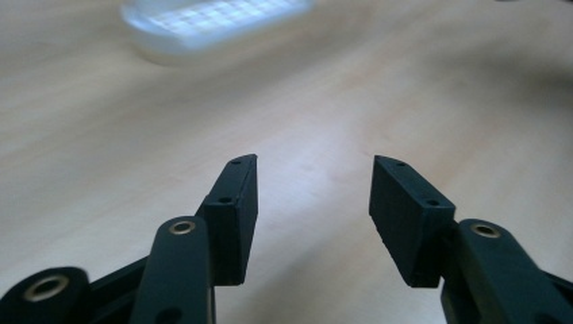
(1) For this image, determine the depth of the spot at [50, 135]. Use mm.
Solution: ~167 mm
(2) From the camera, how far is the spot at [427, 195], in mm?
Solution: ~76 mm
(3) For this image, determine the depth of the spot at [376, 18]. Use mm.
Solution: ~288 mm
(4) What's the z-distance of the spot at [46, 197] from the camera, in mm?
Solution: ~144 mm
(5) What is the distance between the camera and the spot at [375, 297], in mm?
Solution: ~128 mm
